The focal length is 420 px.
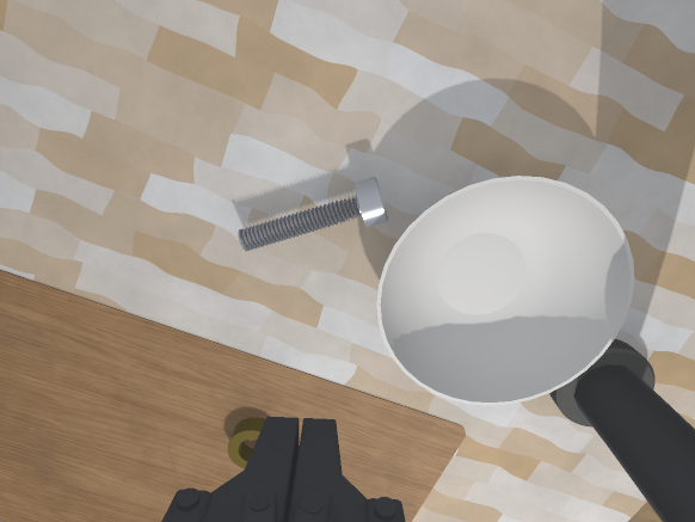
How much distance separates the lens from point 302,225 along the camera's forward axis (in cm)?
34.1

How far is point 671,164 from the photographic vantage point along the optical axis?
352mm

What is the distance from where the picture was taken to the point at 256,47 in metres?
0.32

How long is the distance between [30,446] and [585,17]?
66.3cm

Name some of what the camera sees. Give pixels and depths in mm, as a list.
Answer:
- bolt [320,217]: 340 mm
- bowl [505,290]: 386 mm

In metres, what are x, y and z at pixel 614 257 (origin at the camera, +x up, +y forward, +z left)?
(0.003, 0.329, -0.204)

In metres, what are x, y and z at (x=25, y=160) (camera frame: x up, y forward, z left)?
(0.085, 0.348, 0.272)

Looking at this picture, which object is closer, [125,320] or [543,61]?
[543,61]

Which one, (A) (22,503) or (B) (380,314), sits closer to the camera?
(B) (380,314)

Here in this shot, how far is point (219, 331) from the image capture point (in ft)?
1.33

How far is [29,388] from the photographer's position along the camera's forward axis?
1.397ft

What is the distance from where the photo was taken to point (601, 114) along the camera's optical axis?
338 millimetres

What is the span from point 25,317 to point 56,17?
10.58 inches

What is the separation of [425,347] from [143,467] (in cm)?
34.5

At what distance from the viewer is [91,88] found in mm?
329

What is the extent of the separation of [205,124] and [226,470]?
366mm

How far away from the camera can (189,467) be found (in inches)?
18.19

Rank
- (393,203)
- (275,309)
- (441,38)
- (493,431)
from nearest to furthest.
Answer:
(441,38) → (393,203) → (275,309) → (493,431)
